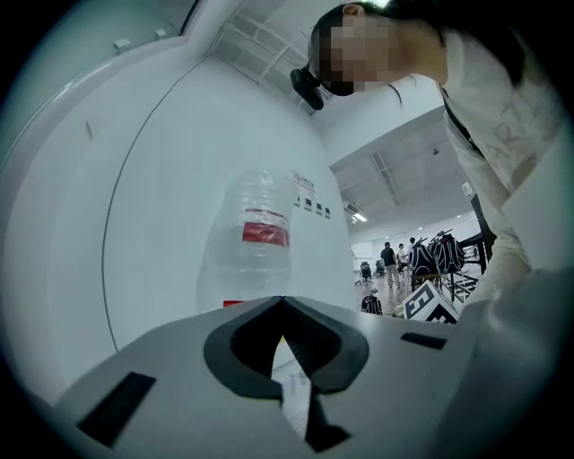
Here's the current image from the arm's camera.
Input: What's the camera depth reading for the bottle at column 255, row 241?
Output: Estimated at 1.2 ft.
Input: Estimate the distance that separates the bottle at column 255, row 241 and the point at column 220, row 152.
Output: Roughly 1.9 ft in a straight line.
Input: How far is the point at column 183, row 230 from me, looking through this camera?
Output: Estimated at 1.5 ft.
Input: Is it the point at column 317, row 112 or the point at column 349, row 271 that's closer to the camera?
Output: The point at column 349, row 271 is nearer.
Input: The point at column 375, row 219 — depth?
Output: Its depth is about 18.7 ft.
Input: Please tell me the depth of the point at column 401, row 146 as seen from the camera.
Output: The point at column 401, row 146 sits about 8.0 ft away.
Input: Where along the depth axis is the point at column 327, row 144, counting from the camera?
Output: Depth: 5.8 ft.
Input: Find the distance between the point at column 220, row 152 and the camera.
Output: Somewhere near 2.1 ft.
